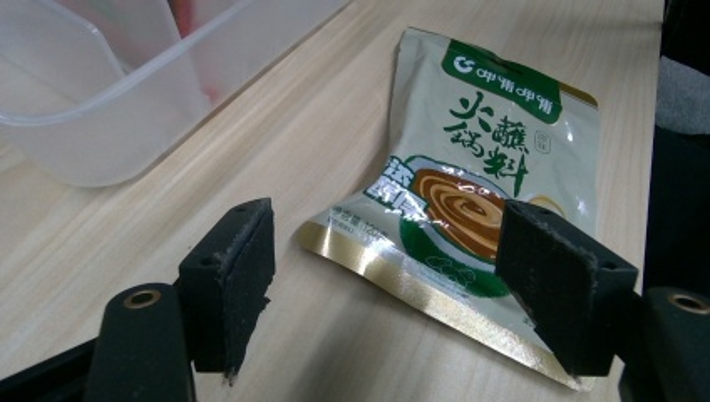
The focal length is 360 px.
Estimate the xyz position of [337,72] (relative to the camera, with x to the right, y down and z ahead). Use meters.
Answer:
(-0.010, -0.072, 0.205)

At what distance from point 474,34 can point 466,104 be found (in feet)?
0.27

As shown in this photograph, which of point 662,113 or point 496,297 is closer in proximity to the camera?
point 496,297

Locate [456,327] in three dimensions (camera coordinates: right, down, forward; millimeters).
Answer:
(38, 47, 136)

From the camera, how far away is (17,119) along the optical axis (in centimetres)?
9.9

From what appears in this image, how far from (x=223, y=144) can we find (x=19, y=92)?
3.72 inches

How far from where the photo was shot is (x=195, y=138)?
16.8cm

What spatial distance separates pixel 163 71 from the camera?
0.403 feet

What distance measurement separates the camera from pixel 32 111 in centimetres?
16.1

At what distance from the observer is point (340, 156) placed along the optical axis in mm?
176

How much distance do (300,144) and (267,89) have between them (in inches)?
1.56

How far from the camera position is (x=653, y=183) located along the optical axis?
300 mm

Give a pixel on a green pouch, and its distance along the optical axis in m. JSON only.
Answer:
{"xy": [478, 168], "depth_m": 0.168}

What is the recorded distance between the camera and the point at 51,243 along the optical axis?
0.14 m

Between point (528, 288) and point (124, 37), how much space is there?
0.585 feet

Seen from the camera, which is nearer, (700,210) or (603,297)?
(603,297)

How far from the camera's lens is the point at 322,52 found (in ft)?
0.69

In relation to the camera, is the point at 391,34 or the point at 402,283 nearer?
the point at 402,283
